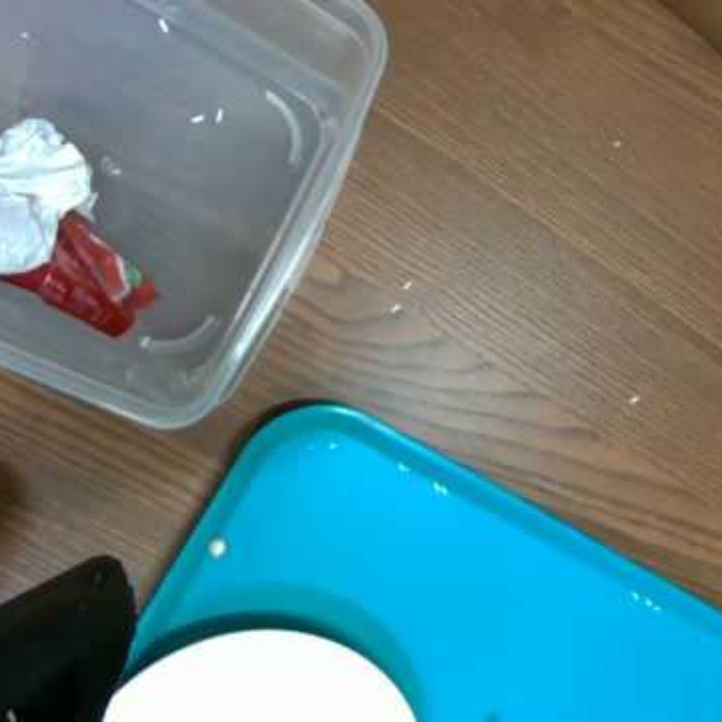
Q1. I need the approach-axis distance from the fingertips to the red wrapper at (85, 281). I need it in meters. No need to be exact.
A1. 0.21 meters

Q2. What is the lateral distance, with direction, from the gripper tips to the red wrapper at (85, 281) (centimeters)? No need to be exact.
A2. 17 centimeters left

